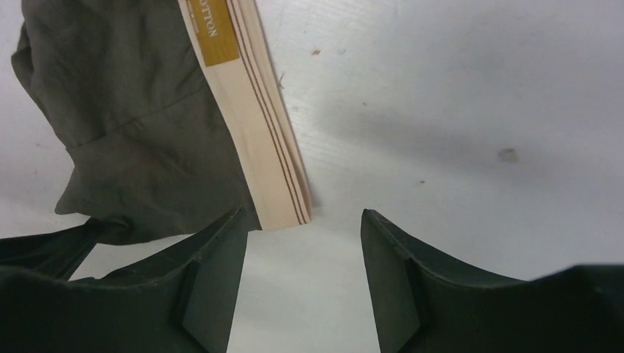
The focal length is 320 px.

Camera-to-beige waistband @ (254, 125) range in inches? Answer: 8.6
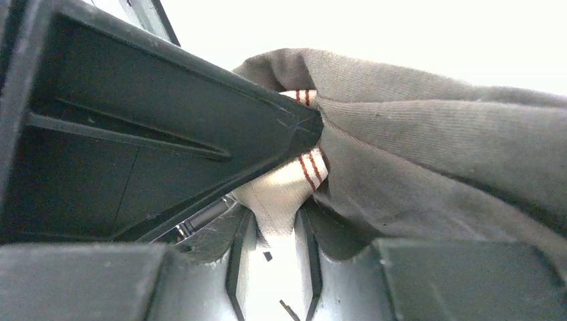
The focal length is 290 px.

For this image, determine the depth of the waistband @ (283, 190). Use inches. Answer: 4.4
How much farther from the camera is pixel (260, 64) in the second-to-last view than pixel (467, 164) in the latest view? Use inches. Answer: 5.5
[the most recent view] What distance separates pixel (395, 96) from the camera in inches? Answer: 3.0
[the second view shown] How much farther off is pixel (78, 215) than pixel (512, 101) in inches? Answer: 0.9
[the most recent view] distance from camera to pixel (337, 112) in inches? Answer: 3.7
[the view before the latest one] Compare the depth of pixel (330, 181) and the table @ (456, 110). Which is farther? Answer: pixel (330, 181)
